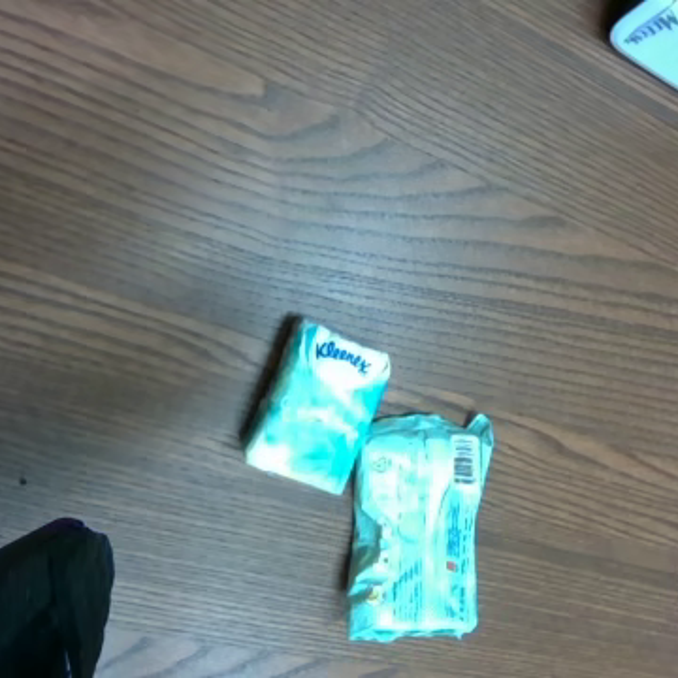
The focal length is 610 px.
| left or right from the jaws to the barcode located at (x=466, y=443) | right |
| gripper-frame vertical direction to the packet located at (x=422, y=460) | down |
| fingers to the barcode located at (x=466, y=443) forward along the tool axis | 20.3 cm |
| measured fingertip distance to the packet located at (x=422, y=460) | 23.0 cm |
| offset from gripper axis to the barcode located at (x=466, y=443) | 4.2 cm to the right, then 12.5 cm down |
